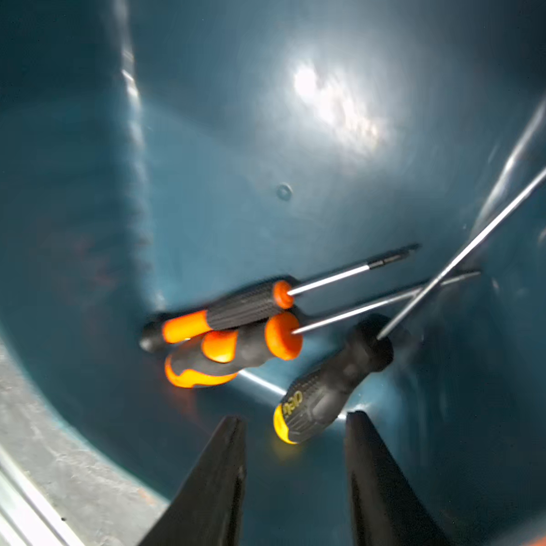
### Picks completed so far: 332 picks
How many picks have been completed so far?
332 picks

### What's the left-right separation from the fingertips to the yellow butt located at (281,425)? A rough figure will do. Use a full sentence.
The TCP must translate sideways to align with the yellow butt located at (281,425), by 6mm left.

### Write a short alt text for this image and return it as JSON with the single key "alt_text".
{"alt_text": "Three screwdrivers lying in a blue bin below a robot gripper's view"}

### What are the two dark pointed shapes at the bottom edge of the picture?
They are the fingers of the gripper.

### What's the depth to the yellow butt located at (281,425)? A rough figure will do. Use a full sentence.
The z-distance from the camera to the yellow butt located at (281,425) is 143mm.

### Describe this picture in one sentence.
Three screwdrivers with dark and brightly coloured handles lie inside a blue container, with the dark fingers of a gripper reaching in from the bottom edge.

